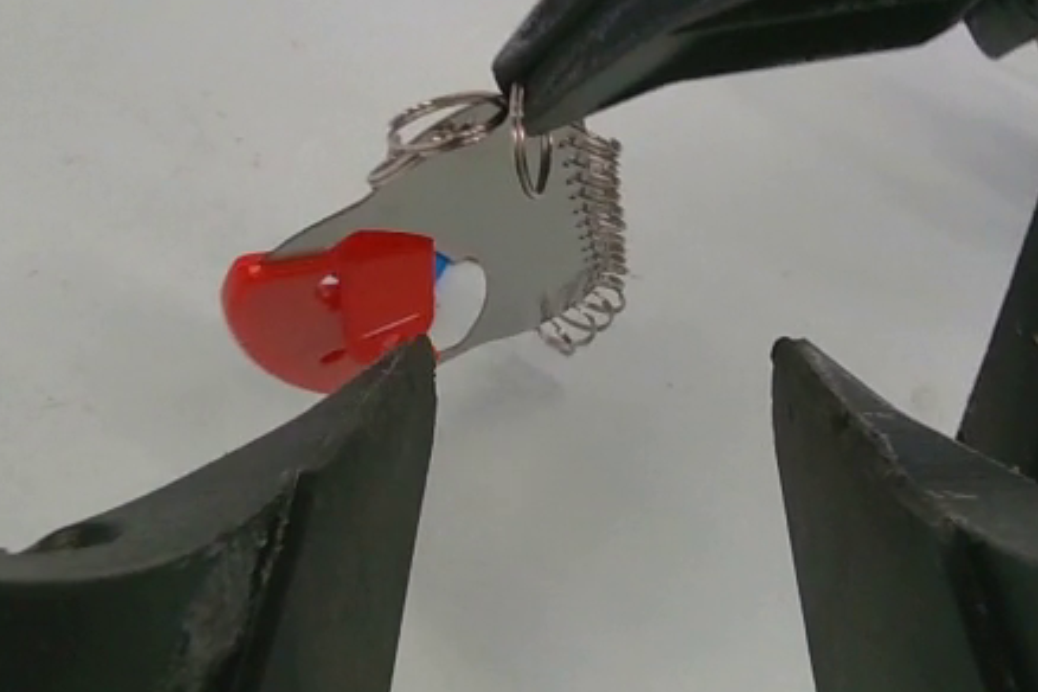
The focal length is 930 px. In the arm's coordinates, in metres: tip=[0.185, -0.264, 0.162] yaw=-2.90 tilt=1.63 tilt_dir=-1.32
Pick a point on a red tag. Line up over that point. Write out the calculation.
Red tag: at (323, 314)
Where the gripper would land: (510, 682)
Error right in the image ~ -0.054 m
Error up in the image ~ 0.037 m
Image right, in the arm's axes = (cos(yaw), sin(yaw)) = (cos(-2.90), sin(-2.90)) = (-0.971, -0.239)
Image up, in the arm's axes = (-sin(yaw), cos(yaw)) = (0.239, -0.971)
Move = error right * image right + error up * image up = -0.054 * (-0.971, -0.239) + 0.037 * (0.239, -0.971) = (0.061, -0.023) m
New position = tip + move = (0.185, -0.264) + (0.061, -0.023) = (0.246, -0.287) m
Distance to move = sqrt(0.061**2 + (-0.023)**2) = 0.065 m
Already lined up (within 0.02 m)? 0.065 >= 0.02, so no
